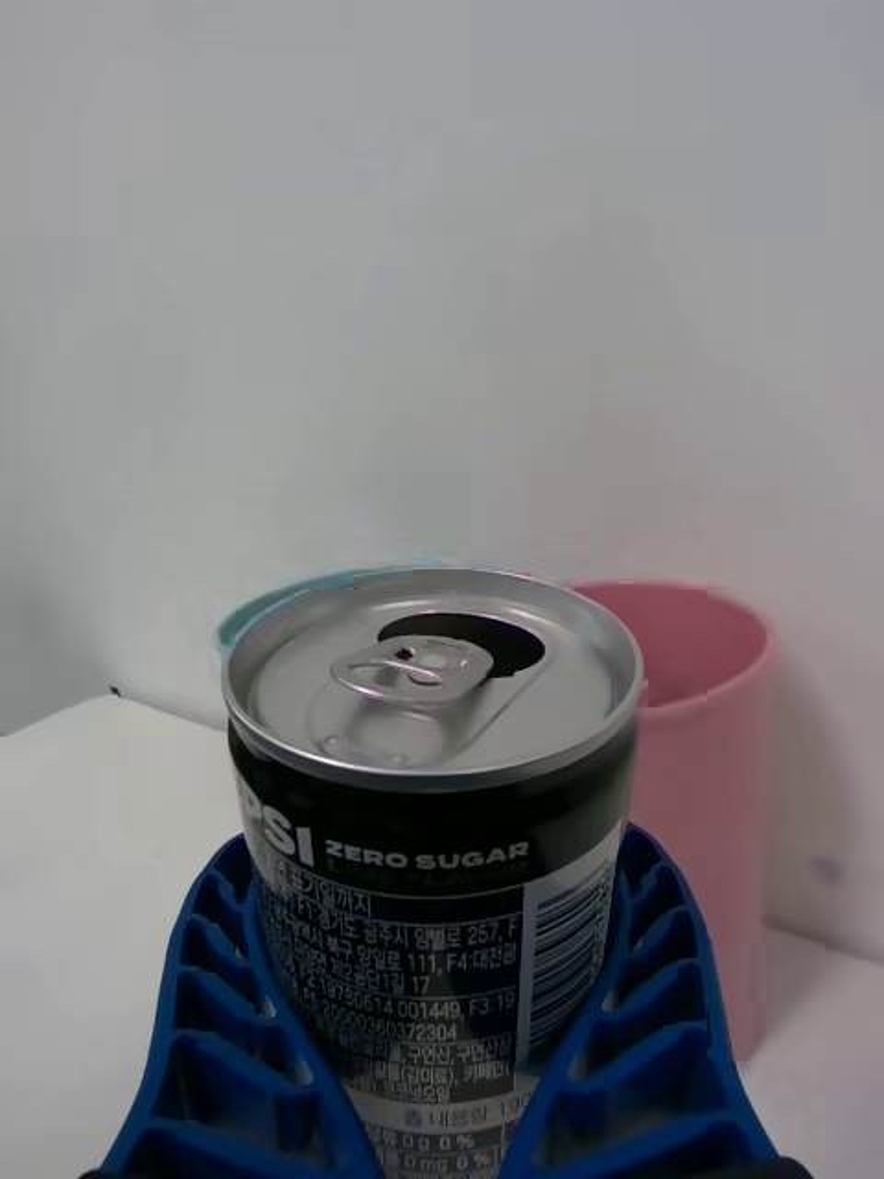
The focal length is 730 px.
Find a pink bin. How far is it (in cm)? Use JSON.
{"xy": [700, 770], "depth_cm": 30.0}
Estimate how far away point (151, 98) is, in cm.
54.6
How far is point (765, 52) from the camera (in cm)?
30.7
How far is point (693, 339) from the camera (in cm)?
36.5
